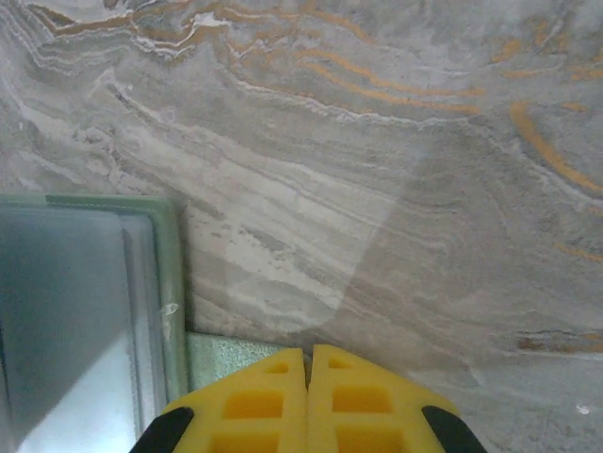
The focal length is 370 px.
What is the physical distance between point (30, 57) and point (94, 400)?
11.6cm

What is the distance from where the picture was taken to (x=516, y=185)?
7.5cm

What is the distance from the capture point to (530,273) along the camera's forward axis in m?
0.076

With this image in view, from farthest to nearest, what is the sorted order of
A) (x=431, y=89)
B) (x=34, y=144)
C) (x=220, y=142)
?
1. (x=34, y=144)
2. (x=220, y=142)
3. (x=431, y=89)

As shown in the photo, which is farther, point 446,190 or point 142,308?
point 142,308

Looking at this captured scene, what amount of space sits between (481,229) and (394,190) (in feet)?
0.067

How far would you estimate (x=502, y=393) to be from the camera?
3.22 inches

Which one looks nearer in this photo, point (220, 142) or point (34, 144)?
point (220, 142)

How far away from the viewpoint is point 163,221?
104mm

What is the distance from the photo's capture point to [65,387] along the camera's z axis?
12.2 cm

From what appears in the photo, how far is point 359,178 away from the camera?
0.087m

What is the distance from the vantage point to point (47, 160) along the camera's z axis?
127 millimetres

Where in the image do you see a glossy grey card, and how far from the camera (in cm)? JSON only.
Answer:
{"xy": [66, 321], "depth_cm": 11.7}

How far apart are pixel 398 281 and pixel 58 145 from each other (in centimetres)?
11.9

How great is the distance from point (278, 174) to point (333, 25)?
0.122 ft

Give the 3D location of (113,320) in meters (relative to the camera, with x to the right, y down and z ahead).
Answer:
(-0.057, 0.028, 0.110)

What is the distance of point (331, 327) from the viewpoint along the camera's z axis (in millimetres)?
95

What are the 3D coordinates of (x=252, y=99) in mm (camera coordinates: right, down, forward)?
(-13, -33, 95)
